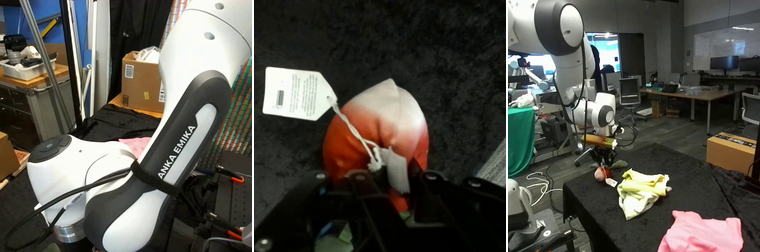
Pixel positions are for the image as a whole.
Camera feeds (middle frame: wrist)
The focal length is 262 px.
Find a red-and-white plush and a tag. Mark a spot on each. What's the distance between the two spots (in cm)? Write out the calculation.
Red-and-white plush: pixel (380, 123), depth ≈ 14.4 cm
Tag: pixel (296, 93), depth ≈ 17.8 cm
Difference across the image ≈ 5.7 cm
Depth difference = 17.8 - 14.4 = 3.4 cm
Distance = sqrt(difference across the image^2 + depth difference^2) = sqrt(5.7^2 + 3.4^2) = 6.6 cm
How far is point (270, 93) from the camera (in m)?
0.185
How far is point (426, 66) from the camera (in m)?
0.200
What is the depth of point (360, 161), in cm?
14.8
